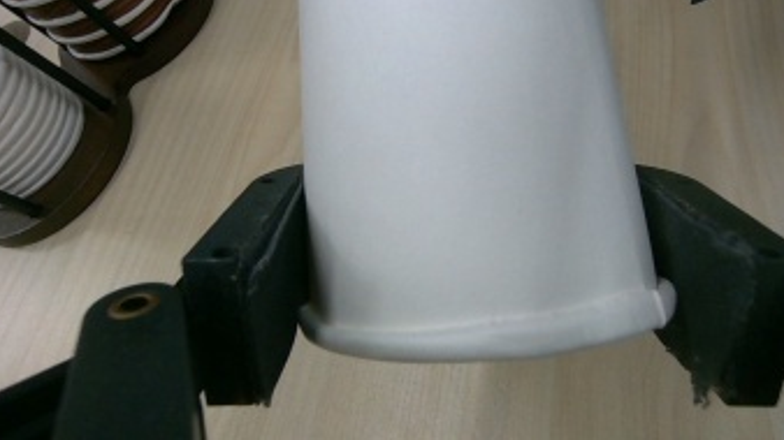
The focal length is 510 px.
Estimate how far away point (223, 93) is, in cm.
27.2
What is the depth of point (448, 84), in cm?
6.9
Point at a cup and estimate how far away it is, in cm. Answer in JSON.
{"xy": [460, 116], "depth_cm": 6.8}
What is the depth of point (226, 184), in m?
0.24
